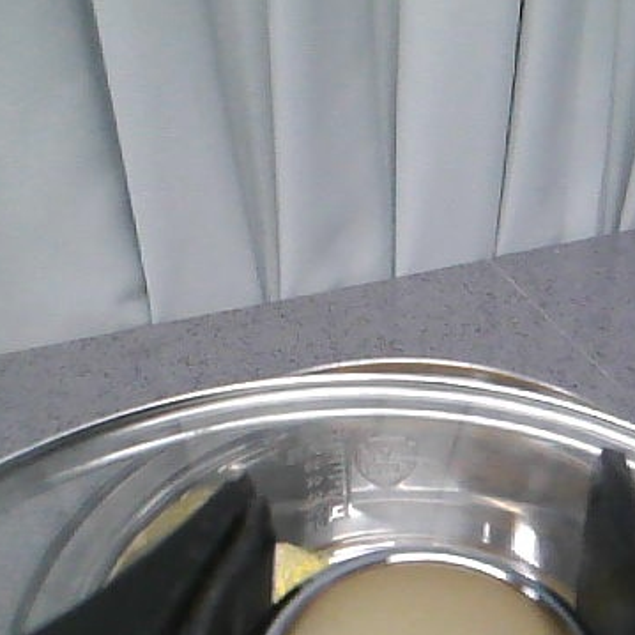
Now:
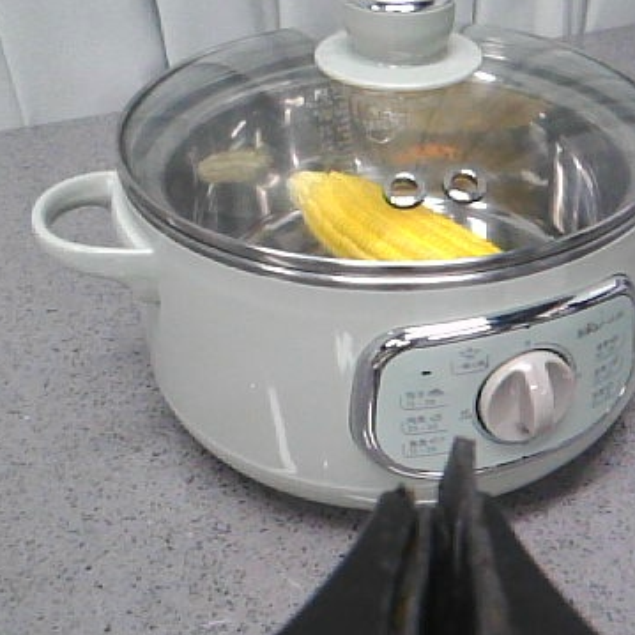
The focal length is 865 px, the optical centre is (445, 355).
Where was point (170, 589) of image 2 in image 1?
out of view
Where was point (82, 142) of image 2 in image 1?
[35, 387]
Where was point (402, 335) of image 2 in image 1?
out of view
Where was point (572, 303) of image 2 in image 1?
out of view
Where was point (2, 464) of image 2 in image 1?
out of view
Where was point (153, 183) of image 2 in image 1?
out of view
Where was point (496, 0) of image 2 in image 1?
[523, 202]
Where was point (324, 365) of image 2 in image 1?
out of view
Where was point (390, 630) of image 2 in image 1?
on the gripper
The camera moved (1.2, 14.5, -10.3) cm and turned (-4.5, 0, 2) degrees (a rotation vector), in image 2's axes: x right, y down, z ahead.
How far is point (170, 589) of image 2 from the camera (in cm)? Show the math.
In image 1: out of view, so can't triangulate
Depth by eye ≈ 35.5 cm
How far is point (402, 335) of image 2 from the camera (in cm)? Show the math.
In image 1: out of view, so can't triangulate
Depth by eye ≈ 30.1 cm
